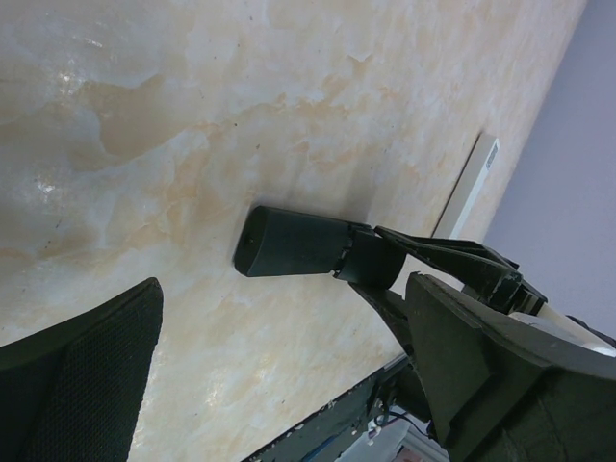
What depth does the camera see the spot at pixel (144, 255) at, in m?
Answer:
Roughly 0.172 m.
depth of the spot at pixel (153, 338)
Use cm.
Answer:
13.3 cm from the camera.
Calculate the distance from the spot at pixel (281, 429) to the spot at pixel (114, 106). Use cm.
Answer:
That's roughly 32.4 cm.
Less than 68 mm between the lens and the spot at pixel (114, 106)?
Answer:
no
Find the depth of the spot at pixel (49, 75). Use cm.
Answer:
Depth: 11.8 cm.
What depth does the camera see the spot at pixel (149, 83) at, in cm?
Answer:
14.4 cm or so.
